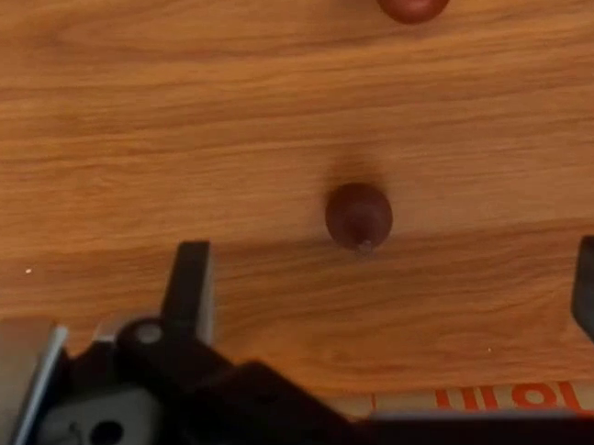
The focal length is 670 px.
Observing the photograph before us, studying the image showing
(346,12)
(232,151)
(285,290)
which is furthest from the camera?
(285,290)

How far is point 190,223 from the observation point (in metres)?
0.34

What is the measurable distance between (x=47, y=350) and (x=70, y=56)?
22.4 centimetres

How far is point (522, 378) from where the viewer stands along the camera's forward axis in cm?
38.3

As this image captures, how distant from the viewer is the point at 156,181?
0.33 m

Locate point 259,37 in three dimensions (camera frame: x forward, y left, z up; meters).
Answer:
(0.298, 0.017, 0.083)

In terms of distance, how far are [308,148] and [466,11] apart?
0.09 meters

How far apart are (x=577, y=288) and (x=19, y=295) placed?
294mm

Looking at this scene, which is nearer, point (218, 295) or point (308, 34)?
point (308, 34)

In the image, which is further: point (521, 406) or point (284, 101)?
point (521, 406)

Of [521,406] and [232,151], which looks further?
[521,406]

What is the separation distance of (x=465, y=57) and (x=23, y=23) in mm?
199

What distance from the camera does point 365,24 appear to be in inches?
11.63

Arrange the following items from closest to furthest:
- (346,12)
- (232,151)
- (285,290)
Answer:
(346,12) < (232,151) < (285,290)

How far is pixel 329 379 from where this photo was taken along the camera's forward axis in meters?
0.38

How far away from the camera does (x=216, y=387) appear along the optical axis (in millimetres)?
95

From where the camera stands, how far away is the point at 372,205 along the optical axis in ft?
1.03

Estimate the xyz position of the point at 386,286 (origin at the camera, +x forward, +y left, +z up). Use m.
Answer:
(0.357, -0.047, -0.034)

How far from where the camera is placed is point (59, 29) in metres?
0.30

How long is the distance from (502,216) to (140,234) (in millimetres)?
183

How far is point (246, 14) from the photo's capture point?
0.29 meters

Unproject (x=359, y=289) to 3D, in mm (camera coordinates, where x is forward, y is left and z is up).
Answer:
(358, -33, -35)

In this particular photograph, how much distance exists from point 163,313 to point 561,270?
278 millimetres
